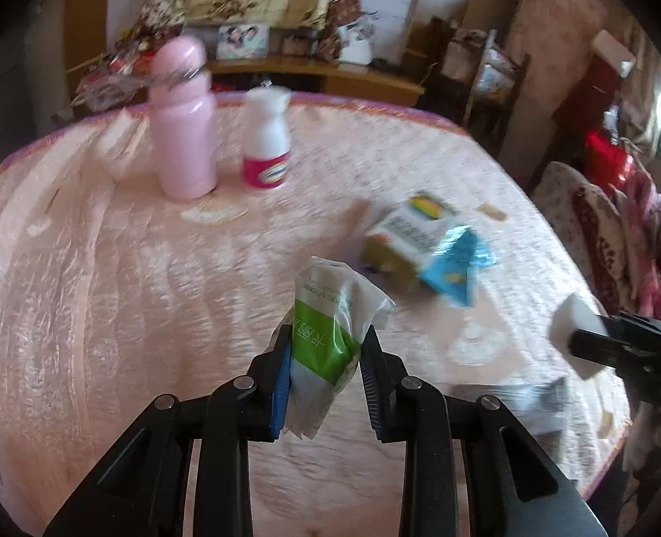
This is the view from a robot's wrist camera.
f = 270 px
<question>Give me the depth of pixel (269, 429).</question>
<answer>6cm</answer>
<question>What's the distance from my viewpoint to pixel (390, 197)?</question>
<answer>31cm</answer>
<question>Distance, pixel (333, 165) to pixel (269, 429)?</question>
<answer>32cm</answer>
